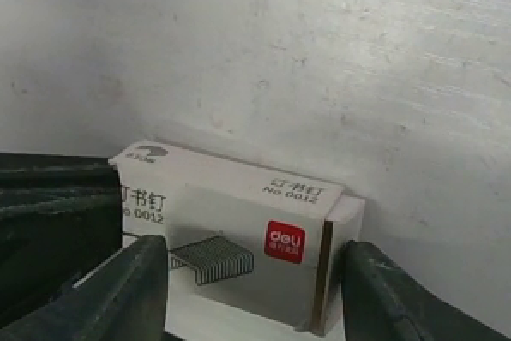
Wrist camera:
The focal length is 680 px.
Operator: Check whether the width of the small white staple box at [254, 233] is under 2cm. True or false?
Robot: false
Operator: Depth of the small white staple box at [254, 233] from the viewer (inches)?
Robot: 5.7
